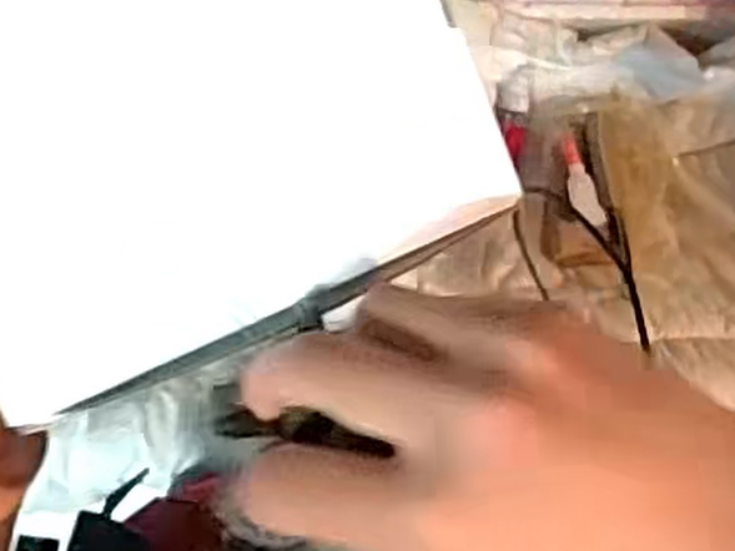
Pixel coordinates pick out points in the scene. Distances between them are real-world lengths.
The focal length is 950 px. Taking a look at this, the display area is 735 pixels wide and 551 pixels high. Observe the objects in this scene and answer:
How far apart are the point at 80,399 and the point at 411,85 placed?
0.464 ft

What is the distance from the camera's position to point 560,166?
40.71 inches

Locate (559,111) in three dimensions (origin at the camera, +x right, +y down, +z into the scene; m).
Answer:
(0.221, -0.189, 1.053)

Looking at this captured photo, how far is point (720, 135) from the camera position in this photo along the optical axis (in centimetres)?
108.1

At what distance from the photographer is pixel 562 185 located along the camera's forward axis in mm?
1034

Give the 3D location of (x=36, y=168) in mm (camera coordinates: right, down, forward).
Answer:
(-99, -33, 293)

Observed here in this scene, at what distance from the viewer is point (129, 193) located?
0.995ft

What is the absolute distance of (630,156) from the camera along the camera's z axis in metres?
1.090

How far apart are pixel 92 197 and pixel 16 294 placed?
3.6 cm

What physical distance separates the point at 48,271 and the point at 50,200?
21mm

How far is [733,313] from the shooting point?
1.035 metres

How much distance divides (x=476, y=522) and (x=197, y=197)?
0.477 feet

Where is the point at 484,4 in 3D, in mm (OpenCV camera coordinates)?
(123, -284, 953)

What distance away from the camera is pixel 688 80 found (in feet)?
3.208

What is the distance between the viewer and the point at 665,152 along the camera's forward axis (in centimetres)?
108.3

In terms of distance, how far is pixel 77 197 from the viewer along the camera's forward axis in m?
0.299
